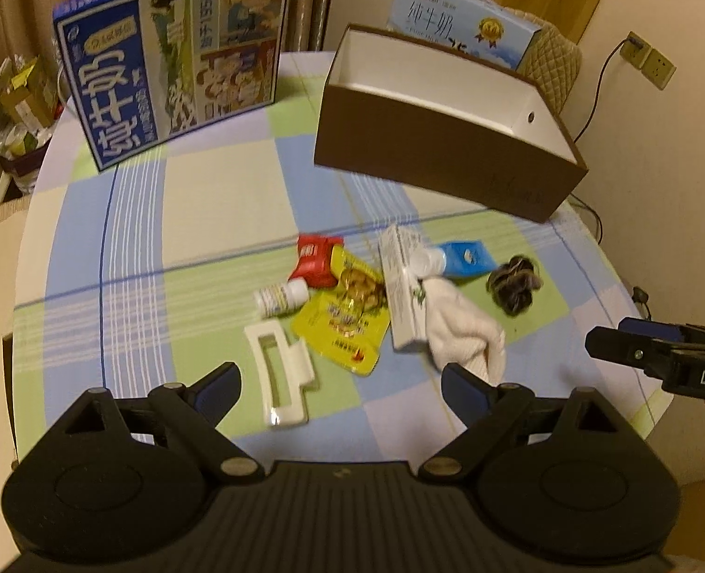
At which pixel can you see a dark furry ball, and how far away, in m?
(513,283), 0.334 m

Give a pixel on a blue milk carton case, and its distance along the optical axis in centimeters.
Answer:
(173, 70), 31.3 centimeters

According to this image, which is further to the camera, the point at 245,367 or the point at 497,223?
the point at 497,223

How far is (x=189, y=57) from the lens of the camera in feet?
1.026

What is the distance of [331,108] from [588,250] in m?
0.430

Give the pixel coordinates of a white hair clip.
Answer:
[283, 371]

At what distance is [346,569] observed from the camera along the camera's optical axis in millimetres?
37

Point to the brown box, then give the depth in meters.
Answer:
(443,126), 0.344 meters

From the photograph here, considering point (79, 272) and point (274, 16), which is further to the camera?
point (274, 16)

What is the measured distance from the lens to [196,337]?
28.8cm

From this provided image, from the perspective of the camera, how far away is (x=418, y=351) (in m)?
0.319

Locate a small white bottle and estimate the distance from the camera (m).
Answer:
[280, 296], 0.298 m

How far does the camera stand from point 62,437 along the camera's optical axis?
5.3 cm

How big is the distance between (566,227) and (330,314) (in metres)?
0.407

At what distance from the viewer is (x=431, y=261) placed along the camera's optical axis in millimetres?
310

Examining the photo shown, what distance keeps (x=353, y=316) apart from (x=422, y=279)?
0.241ft

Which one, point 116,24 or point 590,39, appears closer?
point 116,24

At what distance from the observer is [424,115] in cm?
33.6

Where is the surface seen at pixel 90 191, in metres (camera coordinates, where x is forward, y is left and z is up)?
(0.335, 0.328, 0.120)

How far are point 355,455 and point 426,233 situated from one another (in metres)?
0.258

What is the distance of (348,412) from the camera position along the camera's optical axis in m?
0.281

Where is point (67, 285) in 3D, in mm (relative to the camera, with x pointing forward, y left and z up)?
(275, 299, 0)

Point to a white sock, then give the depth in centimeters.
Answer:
(462, 334), 27.6 centimeters
